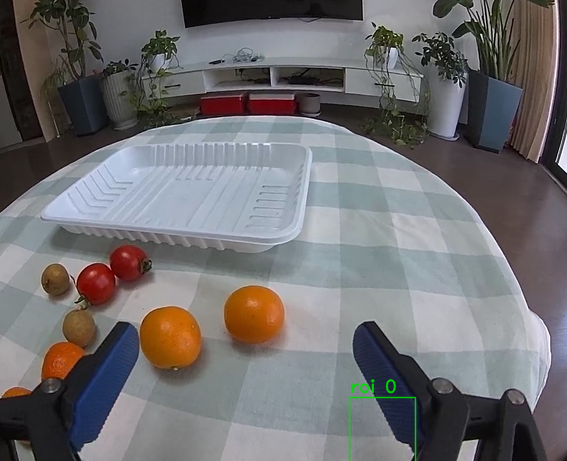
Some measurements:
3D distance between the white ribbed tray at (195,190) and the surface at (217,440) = 25.9 centimetres
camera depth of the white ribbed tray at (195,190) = 32.0 centimetres
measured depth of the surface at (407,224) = 26.5 centimetres
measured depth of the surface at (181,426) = 12.5 centimetres
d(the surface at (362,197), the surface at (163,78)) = 236.8 centimetres
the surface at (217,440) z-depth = 12.0 centimetres
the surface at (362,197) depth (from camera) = 30.0 centimetres
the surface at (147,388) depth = 14.1 centimetres
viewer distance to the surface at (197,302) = 19.5 centimetres
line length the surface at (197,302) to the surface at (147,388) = 7.1 centimetres
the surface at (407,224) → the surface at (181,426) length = 24.6 centimetres
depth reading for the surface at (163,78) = 205.0 centimetres
